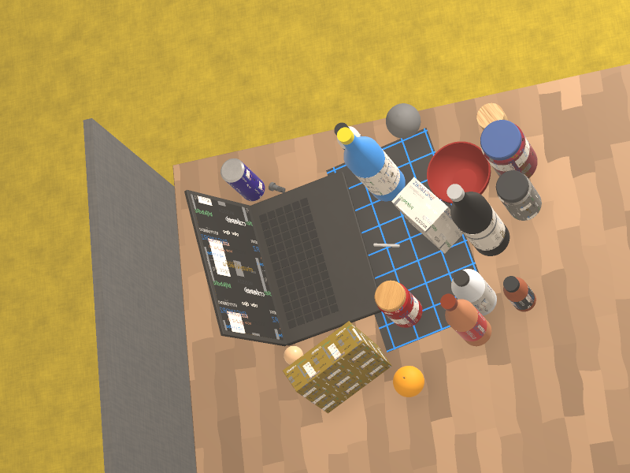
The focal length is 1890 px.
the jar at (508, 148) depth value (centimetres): 372
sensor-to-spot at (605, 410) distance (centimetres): 366
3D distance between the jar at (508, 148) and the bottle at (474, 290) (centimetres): 29
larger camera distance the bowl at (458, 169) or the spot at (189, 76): spot at (189, 76)
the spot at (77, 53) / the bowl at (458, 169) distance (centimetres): 181
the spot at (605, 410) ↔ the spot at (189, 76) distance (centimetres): 198
